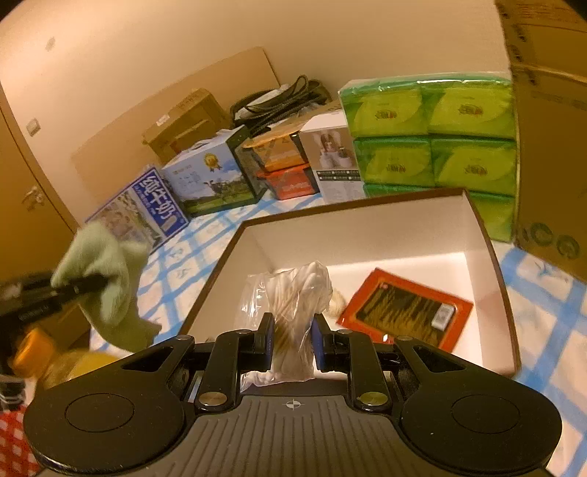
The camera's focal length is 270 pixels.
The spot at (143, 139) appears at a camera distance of 1.17 meters.
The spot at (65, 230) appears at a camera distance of 1.26 meters.
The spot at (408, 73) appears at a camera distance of 0.81 meters.
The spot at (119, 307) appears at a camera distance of 0.25 meters.
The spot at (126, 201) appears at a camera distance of 0.71 meters.
